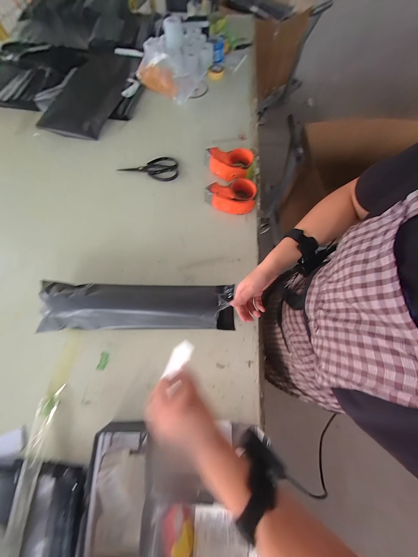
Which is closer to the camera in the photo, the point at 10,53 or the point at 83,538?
the point at 83,538

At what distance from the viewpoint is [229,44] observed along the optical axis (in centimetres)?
88.7

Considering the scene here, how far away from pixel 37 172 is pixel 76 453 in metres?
0.95

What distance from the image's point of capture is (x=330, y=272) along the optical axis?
0.963ft

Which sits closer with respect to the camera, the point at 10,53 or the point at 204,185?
the point at 204,185

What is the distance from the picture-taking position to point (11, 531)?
0.34 m

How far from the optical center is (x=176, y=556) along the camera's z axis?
0.32 m

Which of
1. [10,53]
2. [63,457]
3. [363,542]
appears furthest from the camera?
[10,53]

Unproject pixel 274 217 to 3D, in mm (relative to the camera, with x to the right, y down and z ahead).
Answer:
(511, -477, 1422)

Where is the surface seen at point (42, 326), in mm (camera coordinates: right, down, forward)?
(-396, 115, 436)

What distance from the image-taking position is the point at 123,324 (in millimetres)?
442

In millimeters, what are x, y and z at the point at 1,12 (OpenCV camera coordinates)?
(-1441, -1847, 1273)

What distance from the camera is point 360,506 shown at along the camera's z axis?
60.7 cm

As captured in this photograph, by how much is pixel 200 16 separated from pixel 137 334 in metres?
1.53

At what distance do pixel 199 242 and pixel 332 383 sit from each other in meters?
0.46

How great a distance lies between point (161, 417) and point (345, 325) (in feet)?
0.93

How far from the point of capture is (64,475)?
367 millimetres

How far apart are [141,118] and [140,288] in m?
0.74

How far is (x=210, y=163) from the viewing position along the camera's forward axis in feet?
2.06

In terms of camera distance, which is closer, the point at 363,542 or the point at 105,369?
the point at 105,369

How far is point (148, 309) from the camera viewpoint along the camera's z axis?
427 mm

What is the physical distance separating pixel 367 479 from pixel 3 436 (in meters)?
1.11

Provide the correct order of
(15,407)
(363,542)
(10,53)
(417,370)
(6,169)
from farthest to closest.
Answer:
(10,53)
(6,169)
(363,542)
(15,407)
(417,370)
